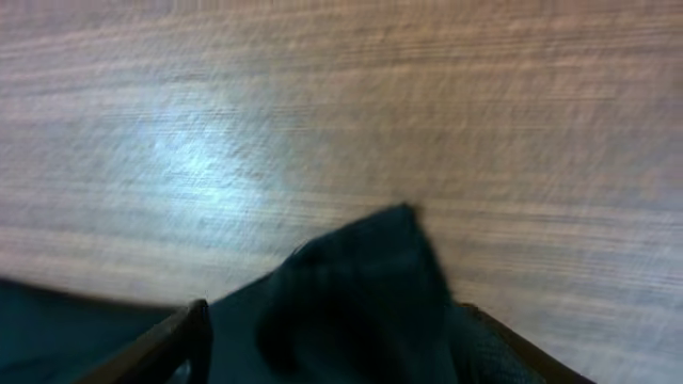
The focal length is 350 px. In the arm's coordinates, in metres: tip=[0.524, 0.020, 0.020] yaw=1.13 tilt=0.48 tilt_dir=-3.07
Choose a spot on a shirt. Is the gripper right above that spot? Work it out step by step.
Shirt: pixel (363, 278)
Spot straight below the gripper: (357, 289)
Offset right in the picture ≈ 0.002 m
Offset up in the picture ≈ 0.003 m
Picture right, in the arm's axes = (cos(yaw), sin(yaw)) = (cos(1.13), sin(1.13)) = (0.427, 0.904)
Picture up, in the arm's axes = (-sin(yaw), cos(yaw)) = (-0.904, 0.427)
Move = offset right × picture right + offset up × picture up = 0.002 × (0.427, 0.904) + 0.003 × (-0.904, 0.427) = (-0.002, 0.003) m
New position = tip + move = (0.524, 0.020) + (-0.002, 0.003) = (0.522, 0.023) m
Distance to move = √((-0.002)² + 0.003²) = 0.004 m
Lined up (within 0.02 m)? 0.004 < 0.02, so yes
